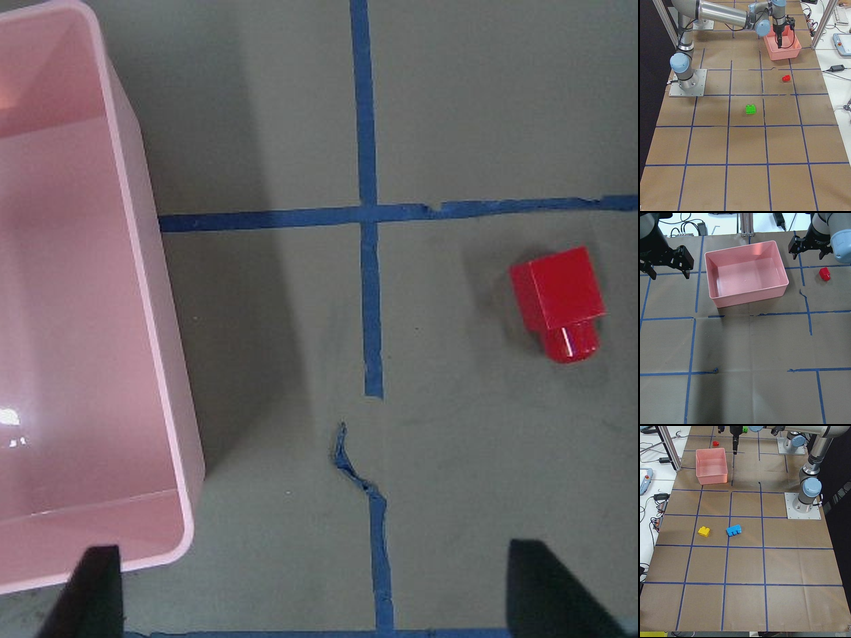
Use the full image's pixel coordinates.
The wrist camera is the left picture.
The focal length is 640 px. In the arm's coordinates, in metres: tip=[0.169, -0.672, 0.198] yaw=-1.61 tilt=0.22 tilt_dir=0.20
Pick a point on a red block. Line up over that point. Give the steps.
Red block: pixel (557, 302)
Going straight down, the gripper lands at: (306, 467)
Error right in the image ≈ 0.130 m
Error up in the image ≈ 0.085 m
Image right, in the arm's axes = (cos(yaw), sin(yaw)) = (cos(-1.61), sin(-1.61)) = (-0.039, -0.999)
Image up, in the arm's axes = (-sin(yaw), cos(yaw)) = (0.999, -0.039)
Move = error right · image right + error up · image up = 0.130 · (-0.039, -0.999) + 0.085 · (0.999, -0.039) = (0.080, -0.133) m
Goal = tip + move = (0.169, -0.672) + (0.080, -0.133) = (0.249, -0.805) m
Distance to move = √(0.080² + (-0.133)²) = 0.155 m
Already lined up (within 0.02 m)? 0.155 ≥ 0.02, so no
